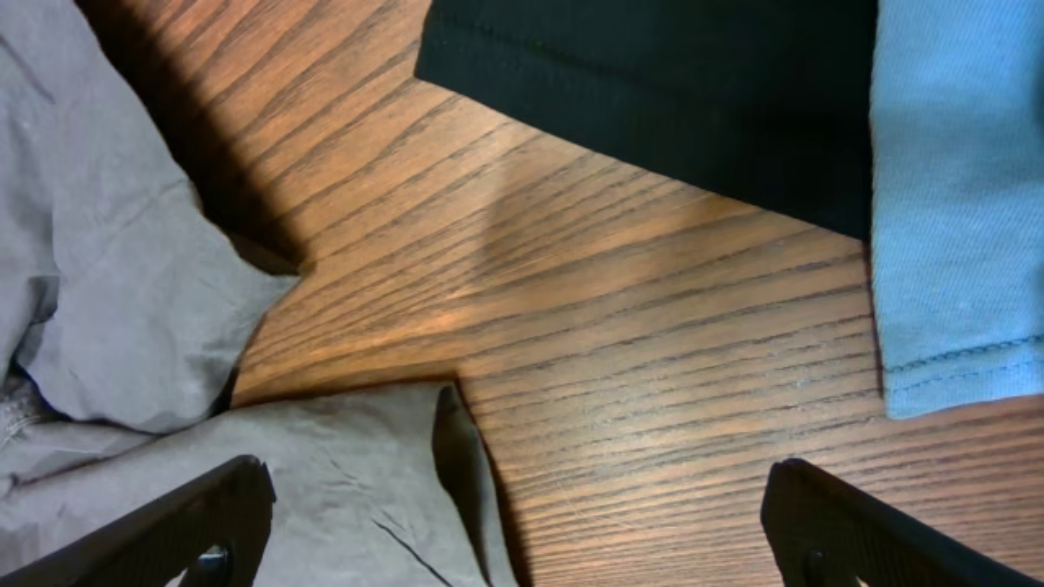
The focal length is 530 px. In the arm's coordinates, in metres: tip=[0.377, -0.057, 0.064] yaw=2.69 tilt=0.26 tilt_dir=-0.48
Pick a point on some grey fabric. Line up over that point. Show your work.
Grey fabric: pixel (367, 527)
Where the gripper would land: (580, 313)
Error right in the picture ≈ -0.079 m
Error up in the picture ≈ -0.101 m
Picture right, in the arm's axes = (cos(yaw), sin(yaw)) = (cos(2.69), sin(2.69)) = (-0.900, 0.436)
Picture up, in the arm's axes = (-sin(yaw), cos(yaw)) = (-0.436, -0.900)
Move = error right × picture right + error up × picture up = -0.079 × (-0.900, 0.436) + (-0.101) × (-0.436, -0.900) = (0.115, 0.056) m
Goal = tip + move = (0.377, -0.057) + (0.115, 0.056) = (0.492, -0.001) m
Length of the move = √(0.115² + 0.056²) = 0.128 m
Already lined up (within 0.02 m)? 0.128 ≥ 0.02, so no
